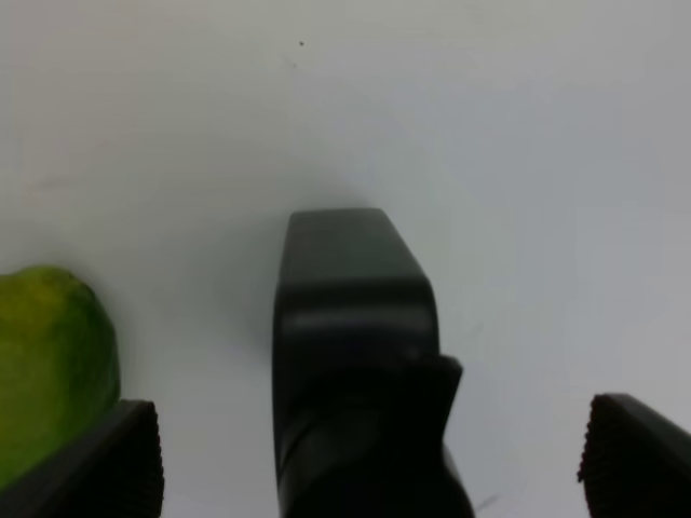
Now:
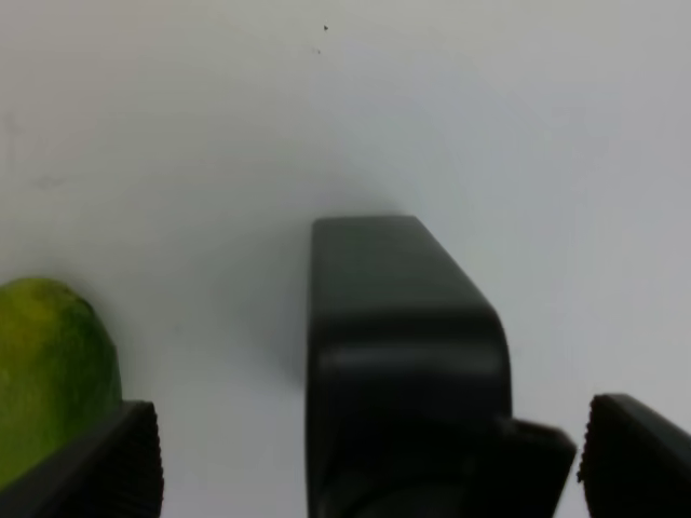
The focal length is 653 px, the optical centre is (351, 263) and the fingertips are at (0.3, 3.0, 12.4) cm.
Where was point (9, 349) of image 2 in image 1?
[21, 326]
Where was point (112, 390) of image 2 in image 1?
[112, 366]
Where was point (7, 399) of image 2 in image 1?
[20, 369]
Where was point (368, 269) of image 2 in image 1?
[330, 248]
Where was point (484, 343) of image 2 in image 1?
[418, 306]
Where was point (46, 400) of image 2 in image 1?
[54, 370]
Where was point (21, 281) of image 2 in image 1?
[31, 268]
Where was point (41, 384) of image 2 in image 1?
[50, 357]
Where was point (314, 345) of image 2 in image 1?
[279, 311]
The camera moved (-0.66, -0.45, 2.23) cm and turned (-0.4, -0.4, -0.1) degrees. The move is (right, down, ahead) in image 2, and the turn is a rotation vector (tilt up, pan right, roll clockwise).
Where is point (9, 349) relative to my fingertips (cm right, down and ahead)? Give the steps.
Same point in image 1: (21, 326)
Lens distortion: small
Without the rotation = (21, 326) rotated by (0.4, 0.4, 0.1) degrees = (27, 321)
Disparity in y = 321 - 349 = -28 px
Pixels from centre = 321 - 263 = 58 px
Depth = (focal length * move down - pixels from centre * move ahead) / disparity = (653 * (-0.45) - 58 * 2.23) / (-28) = (-293.85 - 129.34) / (-28) = -423.19 / (-28) = 15.1 cm
Right of the camera = (x - centre x) * depth / focal length = (9 - 351) * 15.1 / 653 = -7.9 cm
Down from the camera = (y - centre y) * depth / focal length = (349 - 263) * 15.1 / 653 = 2.0 cm
Offset = (right, down, depth) - fingertips = (-7.9, 2.0, 15.1) - (0.3, 3.0, 12.4) = (-8.2, -1.0, 2.7) cm
Between the fingers? no
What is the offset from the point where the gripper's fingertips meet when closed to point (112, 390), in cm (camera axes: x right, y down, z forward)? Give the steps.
Same point in image 1: (112, 366)
Lens distortion: small
Without the rotation = (112, 366) rotated by (0.4, 0.4, 0.1) degrees = (117, 361)
Disparity in y = 361 - 390 = -29 px
Pixels from centre = 361 - 263 = 98 px
Depth = (focal length * move down - pixels from centre * move ahead) / disparity = (653 * (-0.45) - 98 * 2.23) / (-29) = (-293.85 - 218.54) / (-29) = -512.39 / (-29) = 17.7 cm
Right of the camera = (x - centre x) * depth / focal length = (112 - 351) * 17.7 / 653 = -6.5 cm
Down from the camera = (y - centre y) * depth / focal length = (390 - 263) * 17.7 / 653 = 3.4 cm
Offset = (right, down, depth) - fingertips = (-6.5, 3.4, 17.7) - (0.3, 3.0, 12.4) = (-6.8, 0.4, 5.3) cm
Between the fingers? no
